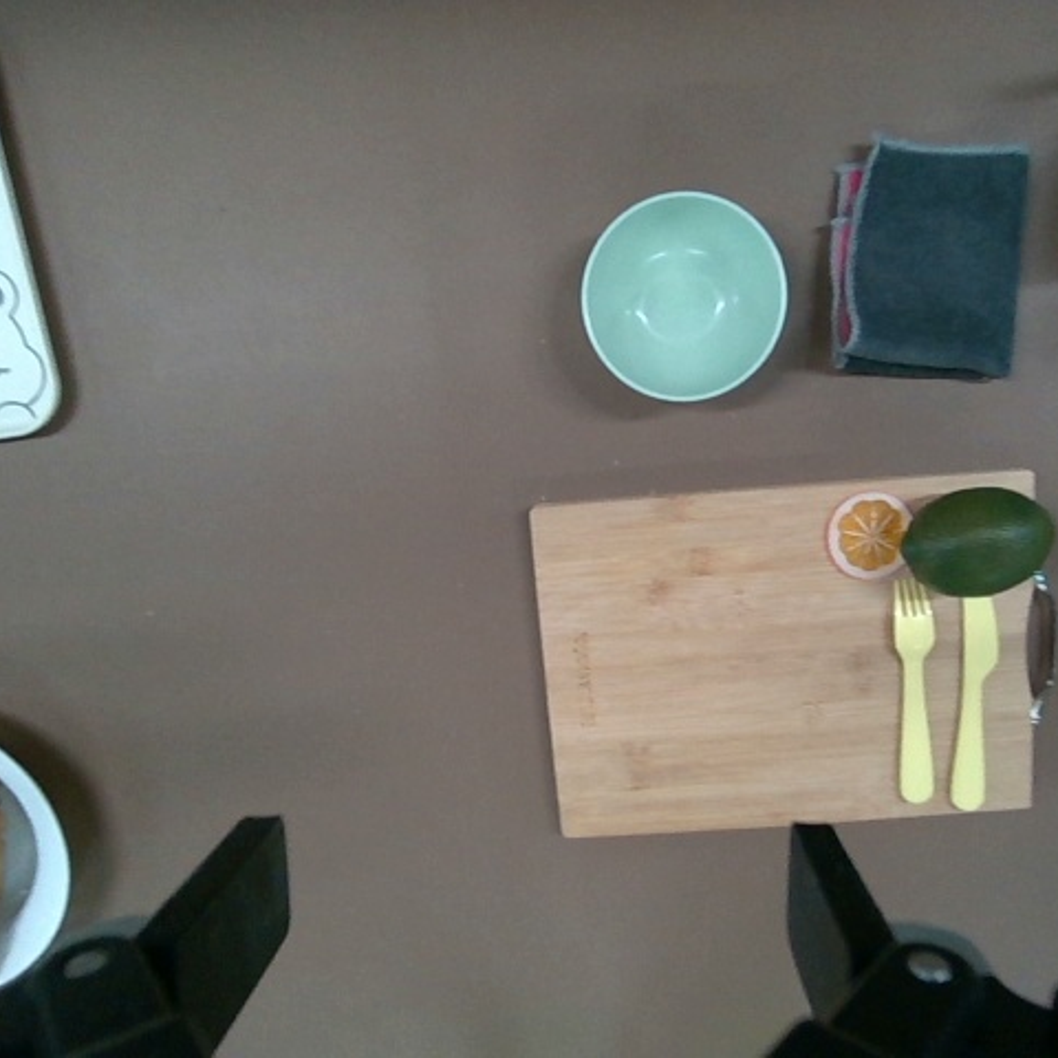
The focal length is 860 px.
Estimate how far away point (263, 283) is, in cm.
56.3
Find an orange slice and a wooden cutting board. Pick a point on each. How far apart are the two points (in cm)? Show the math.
Orange slice: at (869, 523), depth ~ 55.4 cm
Wooden cutting board: at (721, 671), depth ~ 58.1 cm
Difference in the image plane ~ 13.6 cm
Depth difference = 58.1 - 55.4 = 2.7 cm
Total distance = sqrt(difference in the image plane**2 + depth difference**2) = sqrt(13.6**2 + 2.7**2) = 13.9 cm
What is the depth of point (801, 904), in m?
0.139
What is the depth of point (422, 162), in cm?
54.7
